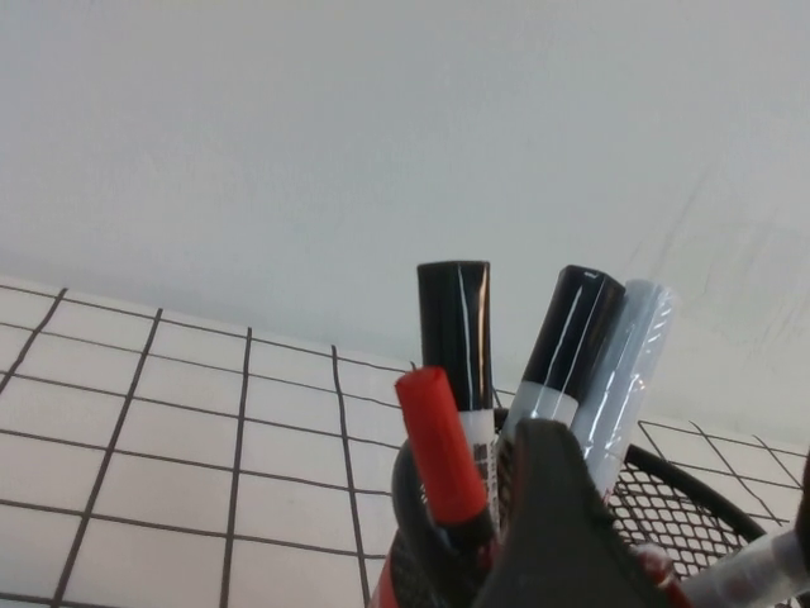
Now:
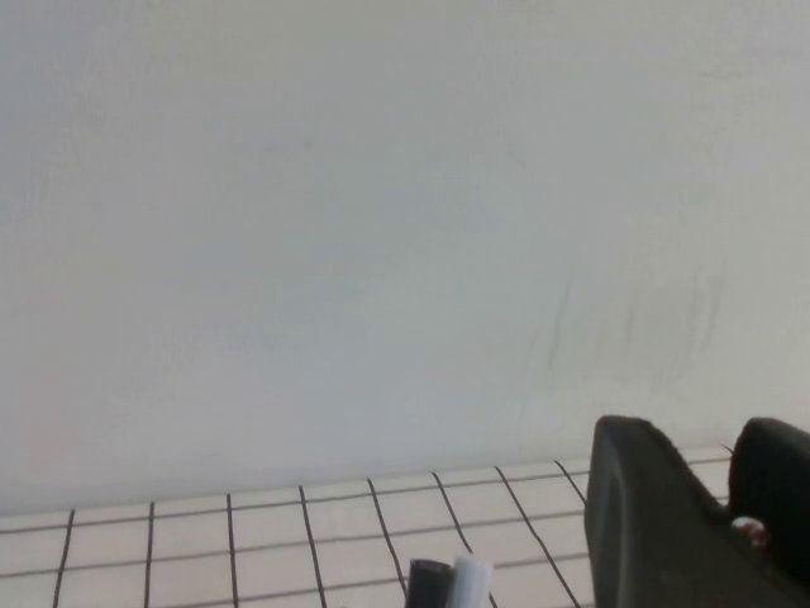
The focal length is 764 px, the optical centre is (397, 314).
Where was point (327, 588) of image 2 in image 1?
[352, 438]
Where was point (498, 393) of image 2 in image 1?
hidden
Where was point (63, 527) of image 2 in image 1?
[51, 297]
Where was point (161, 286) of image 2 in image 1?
[253, 28]
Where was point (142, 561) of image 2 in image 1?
[137, 351]
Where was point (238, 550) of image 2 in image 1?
[252, 375]
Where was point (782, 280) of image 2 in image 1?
out of view
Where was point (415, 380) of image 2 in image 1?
[501, 253]
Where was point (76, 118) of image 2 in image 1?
out of view
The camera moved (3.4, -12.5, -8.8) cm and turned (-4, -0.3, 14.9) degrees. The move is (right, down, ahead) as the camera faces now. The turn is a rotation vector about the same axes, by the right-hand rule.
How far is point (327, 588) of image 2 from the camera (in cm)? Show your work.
Same point in image 1: (352, 438)
Lens distortion: small
Corrected for the turn = (352, 438) rotated by (4, 0.3, -14.9) degrees = (383, 391)
Parallax in y = 391 - 588 = -197 px
Pixels from centre = 391 - 314 = 77 px
Depth = (focal length * move down - pixels from centre * move ahead) / parallax = (764 * (-12.5) - 77 * (-8.8)) / (-197) = (-9550 - (-677.6)) / (-197) = -8872.4 / (-197) = 45.0 cm
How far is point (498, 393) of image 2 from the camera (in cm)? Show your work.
Same point in image 1: hidden, so can't triangulate
Depth by eye: about 54.4 cm
